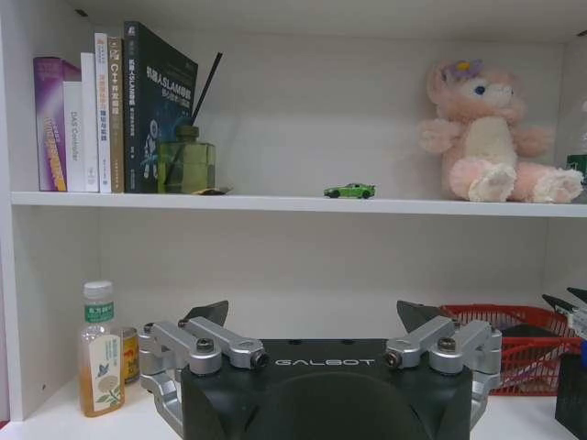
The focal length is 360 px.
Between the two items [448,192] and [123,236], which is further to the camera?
[123,236]

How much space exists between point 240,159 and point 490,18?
525mm

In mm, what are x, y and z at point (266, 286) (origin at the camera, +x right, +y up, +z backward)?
(-59, -131, -771)

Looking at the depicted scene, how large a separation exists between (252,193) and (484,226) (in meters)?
0.501

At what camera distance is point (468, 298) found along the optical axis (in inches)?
31.02

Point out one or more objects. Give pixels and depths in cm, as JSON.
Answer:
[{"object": "car", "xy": [348, 192], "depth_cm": 57.3}]

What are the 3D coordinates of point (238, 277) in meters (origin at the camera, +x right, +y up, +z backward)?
(-0.119, -0.111, -0.768)

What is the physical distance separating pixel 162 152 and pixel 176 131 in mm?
43

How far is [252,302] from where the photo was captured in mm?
775

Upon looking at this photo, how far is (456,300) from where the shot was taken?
78.8 cm

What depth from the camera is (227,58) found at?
28.46 inches

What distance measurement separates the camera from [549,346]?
2.001 feet

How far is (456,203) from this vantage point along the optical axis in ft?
1.713

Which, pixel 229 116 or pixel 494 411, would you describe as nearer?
pixel 494 411

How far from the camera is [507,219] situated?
773 mm

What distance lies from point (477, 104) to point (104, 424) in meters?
0.811

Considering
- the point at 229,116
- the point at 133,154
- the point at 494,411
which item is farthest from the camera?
the point at 229,116

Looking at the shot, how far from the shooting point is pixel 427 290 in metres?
0.783
